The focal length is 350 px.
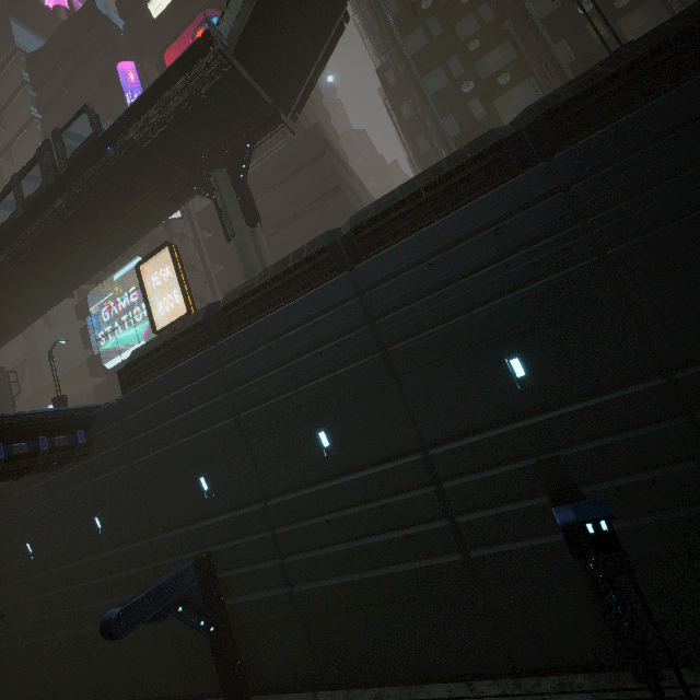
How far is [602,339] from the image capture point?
8578mm

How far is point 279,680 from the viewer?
38.8 ft

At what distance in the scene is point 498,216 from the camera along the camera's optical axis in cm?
940

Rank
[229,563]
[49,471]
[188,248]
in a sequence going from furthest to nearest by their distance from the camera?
[188,248]
[49,471]
[229,563]

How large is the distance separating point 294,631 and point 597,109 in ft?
58.2

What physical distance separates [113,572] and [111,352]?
2191cm

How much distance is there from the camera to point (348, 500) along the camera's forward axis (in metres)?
10.8

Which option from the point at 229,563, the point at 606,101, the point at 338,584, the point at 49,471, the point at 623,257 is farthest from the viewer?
the point at 49,471

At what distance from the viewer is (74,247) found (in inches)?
848

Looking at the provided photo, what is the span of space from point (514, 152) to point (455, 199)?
187 centimetres

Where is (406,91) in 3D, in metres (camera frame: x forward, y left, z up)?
(25.48, -4.10, 18.83)

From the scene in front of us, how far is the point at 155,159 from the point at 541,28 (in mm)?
20610

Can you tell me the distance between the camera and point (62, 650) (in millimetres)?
16062

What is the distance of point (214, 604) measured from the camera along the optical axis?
40.0 feet

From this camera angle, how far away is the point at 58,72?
3647cm

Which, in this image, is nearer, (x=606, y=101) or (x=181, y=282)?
(x=606, y=101)

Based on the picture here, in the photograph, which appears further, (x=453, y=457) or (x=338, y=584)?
(x=338, y=584)

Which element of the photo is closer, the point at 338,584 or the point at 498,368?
the point at 498,368

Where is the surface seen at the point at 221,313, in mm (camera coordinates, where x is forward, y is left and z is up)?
(13602, 4994, 1424)

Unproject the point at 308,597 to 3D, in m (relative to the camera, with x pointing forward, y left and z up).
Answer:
(11.24, 1.32, -7.96)

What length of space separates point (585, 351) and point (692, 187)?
4192 mm

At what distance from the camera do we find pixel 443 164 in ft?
35.5

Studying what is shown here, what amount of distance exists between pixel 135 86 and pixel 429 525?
4732 centimetres
